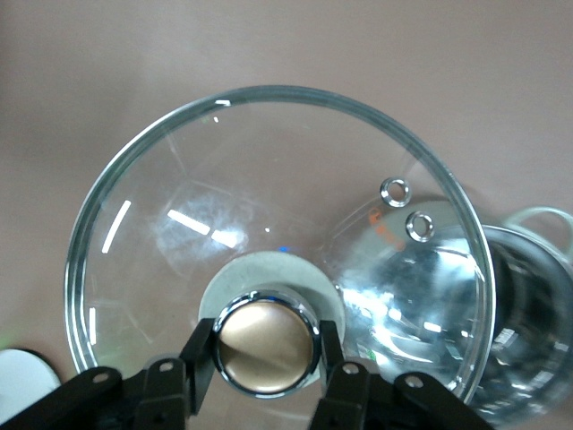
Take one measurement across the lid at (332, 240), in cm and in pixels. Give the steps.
Actual size ≈ 22.4 cm
Edges: (76, 222), (487, 251)
Size in pixels = √((487 - 76)² + (251 - 222)²) = 412 px
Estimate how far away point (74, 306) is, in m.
0.194
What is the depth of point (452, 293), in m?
0.206
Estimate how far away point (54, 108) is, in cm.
50.8
